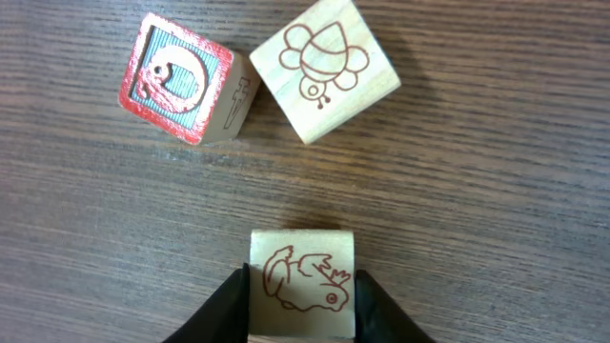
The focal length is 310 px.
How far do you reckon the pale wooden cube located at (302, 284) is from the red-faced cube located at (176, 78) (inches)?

Close to 2.8 inches.

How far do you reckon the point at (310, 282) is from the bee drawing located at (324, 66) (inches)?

Close to 2.4 inches.

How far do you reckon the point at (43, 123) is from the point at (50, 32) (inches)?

Close to 1.5 inches.

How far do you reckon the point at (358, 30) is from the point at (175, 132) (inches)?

Close to 2.3 inches.

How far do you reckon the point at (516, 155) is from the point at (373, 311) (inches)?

Close to 3.0 inches.

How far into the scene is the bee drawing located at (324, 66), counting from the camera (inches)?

Roughly 3.2 inches from the viewpoint.

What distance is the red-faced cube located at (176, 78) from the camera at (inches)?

Roughly 3.5 inches.

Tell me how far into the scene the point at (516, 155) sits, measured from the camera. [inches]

Depth: 4.1 inches.

